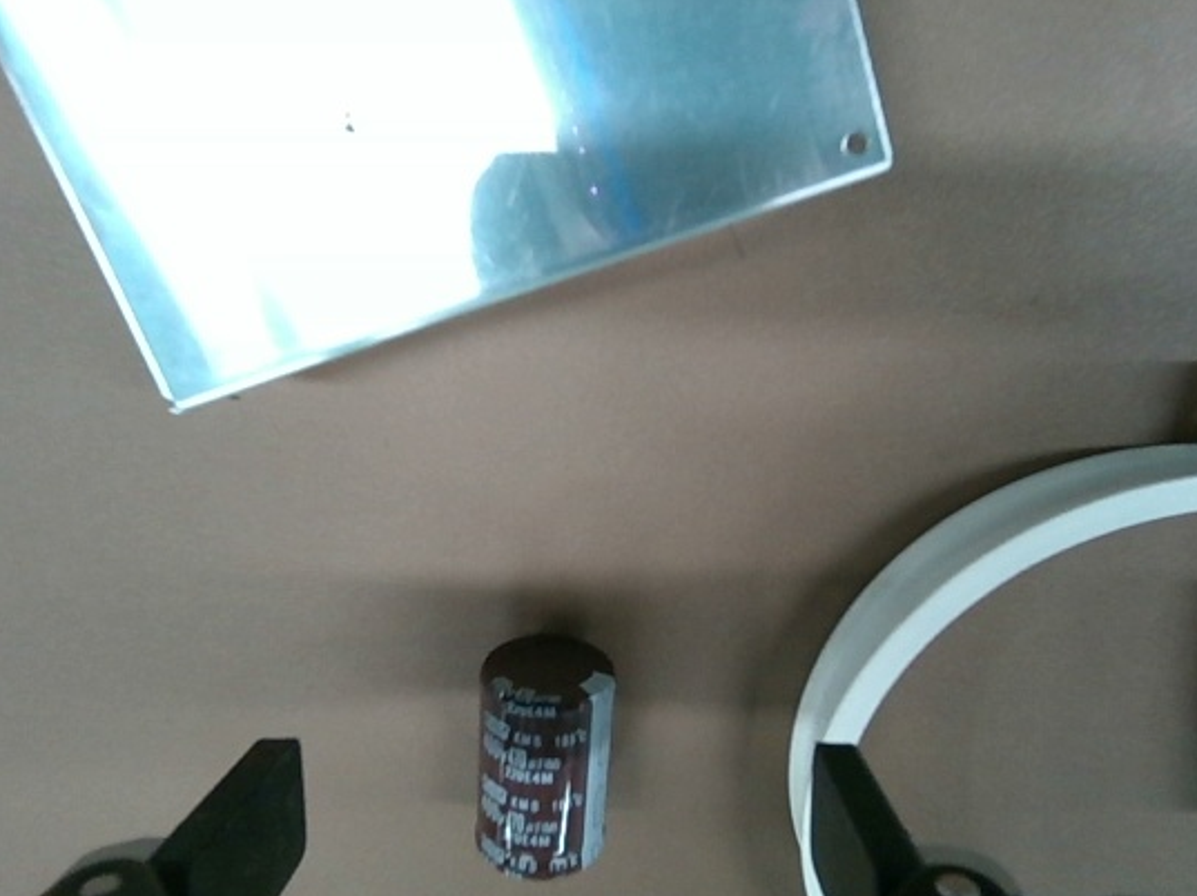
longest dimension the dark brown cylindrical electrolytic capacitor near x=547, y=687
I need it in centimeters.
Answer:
5.3 centimeters
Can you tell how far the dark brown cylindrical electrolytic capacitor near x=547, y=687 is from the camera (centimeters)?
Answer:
18.4 centimeters
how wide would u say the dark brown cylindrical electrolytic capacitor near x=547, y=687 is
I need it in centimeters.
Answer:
2.8 centimeters
